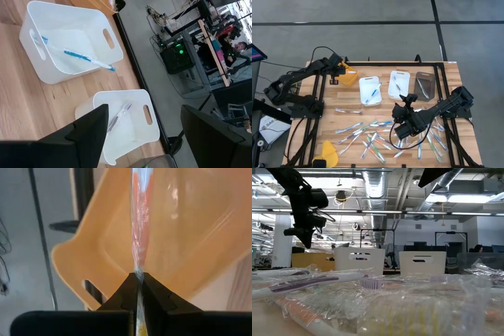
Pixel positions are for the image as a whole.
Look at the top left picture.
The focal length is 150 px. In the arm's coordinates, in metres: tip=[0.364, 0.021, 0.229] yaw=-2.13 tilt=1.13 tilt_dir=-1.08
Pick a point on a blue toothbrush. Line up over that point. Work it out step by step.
Blue toothbrush: at (86, 57)
Where the gripper would land: (32, 147)
Offset right in the image ≈ 0.038 m
Offset up in the image ≈ 0.188 m
Image right, in the arm's axes = (cos(yaw), sin(yaw)) = (cos(-2.13), sin(-2.13)) = (-0.531, -0.848)
Image up, in the arm's axes = (-sin(yaw), cos(yaw)) = (0.848, -0.531)
Move = offset right · image right + offset up · image up = 0.038 · (-0.531, -0.848) + 0.188 · (0.848, -0.531) = (0.139, -0.132) m
Target = tip + move = (0.364, 0.021) + (0.139, -0.132) = (0.503, -0.111) m
Length of the move = √(0.139² + (-0.132)²) = 0.192 m
Lined up before the move (within 0.02 m)? 0.192 ≥ 0.02, so no
